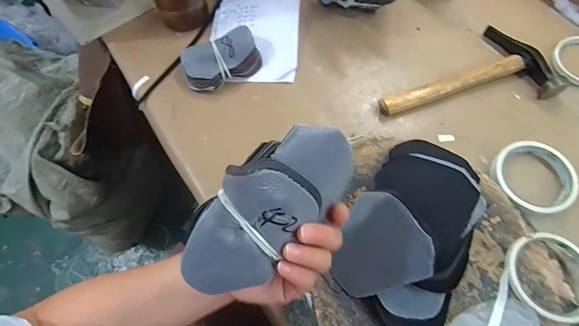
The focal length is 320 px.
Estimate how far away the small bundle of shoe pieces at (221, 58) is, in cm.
47.0
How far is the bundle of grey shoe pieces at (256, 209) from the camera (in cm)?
23.7
